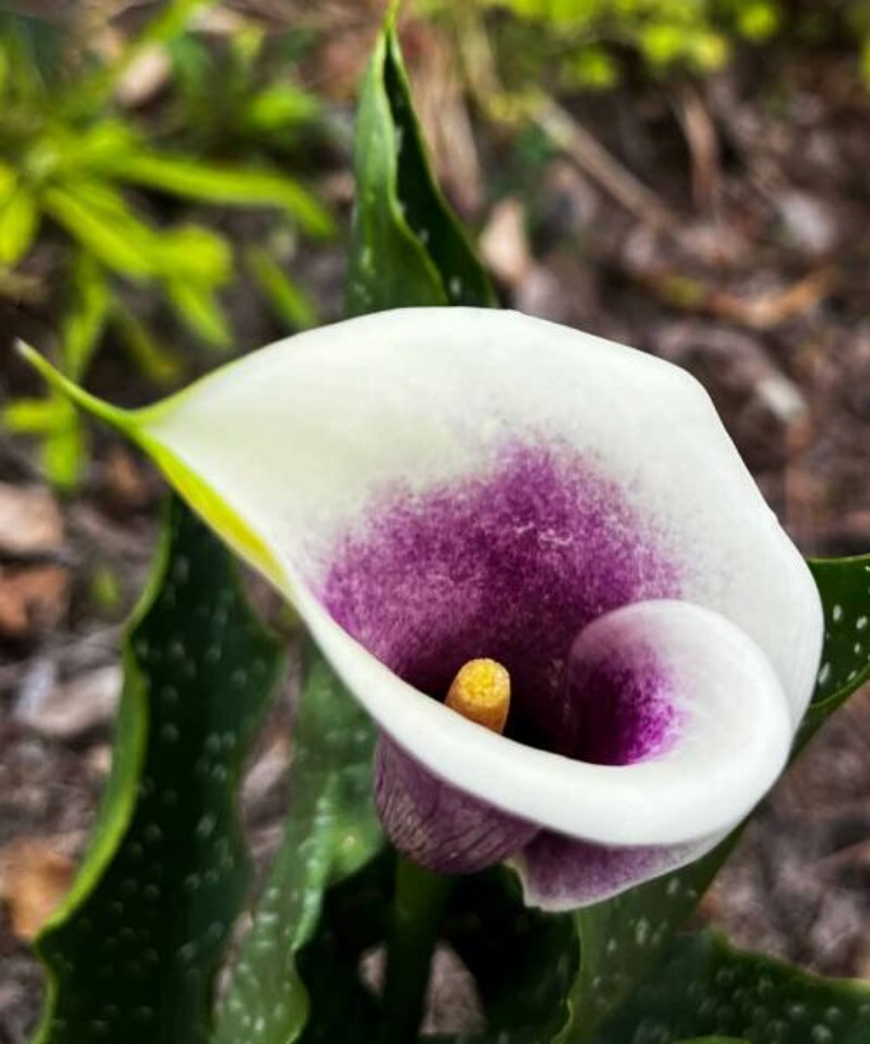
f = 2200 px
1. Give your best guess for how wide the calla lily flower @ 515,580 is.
About 68mm
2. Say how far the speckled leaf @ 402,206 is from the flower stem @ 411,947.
About 95mm
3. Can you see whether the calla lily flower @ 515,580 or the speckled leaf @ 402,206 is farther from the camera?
The speckled leaf
